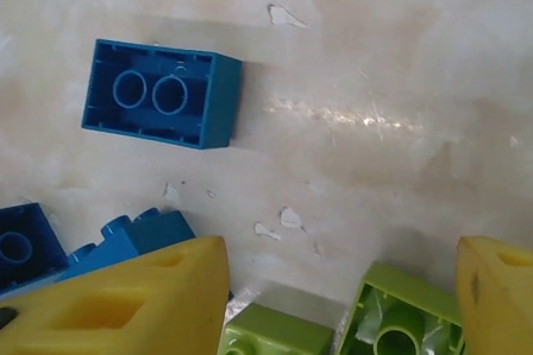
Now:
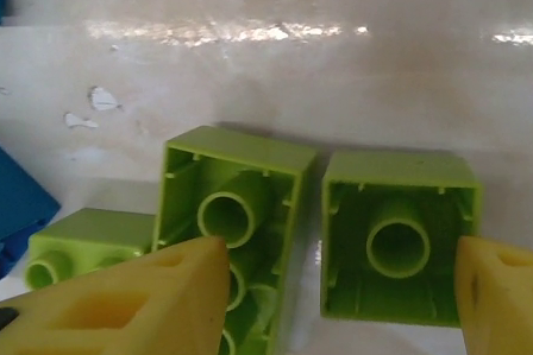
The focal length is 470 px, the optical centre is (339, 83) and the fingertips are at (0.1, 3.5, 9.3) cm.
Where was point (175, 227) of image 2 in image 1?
[354, 347]
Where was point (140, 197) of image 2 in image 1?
[304, 305]
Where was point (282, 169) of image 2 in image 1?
[451, 319]
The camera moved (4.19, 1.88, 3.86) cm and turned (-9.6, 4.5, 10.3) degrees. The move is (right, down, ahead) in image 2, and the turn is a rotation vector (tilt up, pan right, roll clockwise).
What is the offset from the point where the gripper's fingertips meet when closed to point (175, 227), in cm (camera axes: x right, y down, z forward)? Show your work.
In image 1: (354, 347)
Lens distortion: small
Corrected for the turn = (354, 347) rotated by (9.6, -4.5, -10.3) degrees = (354, 248)
Disparity in x = 354 - 175 = 179 px
Pixels from centre = 354 - 339 = 15 px
Depth = (focal length · move right - pixels from centre · move ahead) / disparity = (470 · 4.19 - 15 · 3.86) / 179 = (1969.3 - 57.9) / 179 = 1911.4 / 179 = 10.7 cm
Right of the camera = (x - centre x) · depth / focal length = (175 - 339) · 10.7 / 470 = -3.7 cm
Down from the camera = (y - centre y) · depth / focal length = (227 - 83) · 10.7 / 470 = 3.3 cm
From the fingertips = (right, down, depth) - fingertips = (-3.7, 3.3, 10.7) - (0.1, 3.5, 9.3) = (-3.8, -0.2, 1.4) cm
Between the fingers? maybe
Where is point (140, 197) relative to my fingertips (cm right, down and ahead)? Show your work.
In image 1: (304, 305)
Lens distortion: small
Corrected for the turn = (304, 305) rotated by (9.6, -4.5, -10.3) degrees = (301, 222)
Disparity in x = 301 - 140 = 161 px
Pixels from centre = 301 - 339 = -38 px
Depth = (focal length · move right - pixels from centre · move ahead) / disparity = (470 · 4.19 - (-38) · 3.86) / 161 = (1969.3 - (-146.68)) / 161 = 2115.98 / 161 = 13.1 cm
Right of the camera = (x - centre x) · depth / focal length = (140 - 339) · 13.1 / 470 = -5.5 cm
Down from the camera = (y - centre y) · depth / focal length = (197 - 83) · 13.1 / 470 = 3.2 cm
From the fingertips = (right, down, depth) - fingertips = (-5.5, 3.2, 13.1) - (0.1, 3.5, 9.3) = (-5.6, -0.3, 3.8) cm
Between the fingers? no
